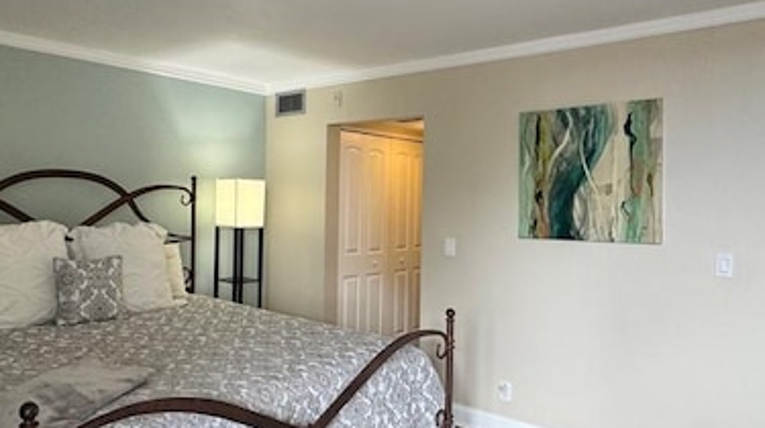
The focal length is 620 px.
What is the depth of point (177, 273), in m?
3.97
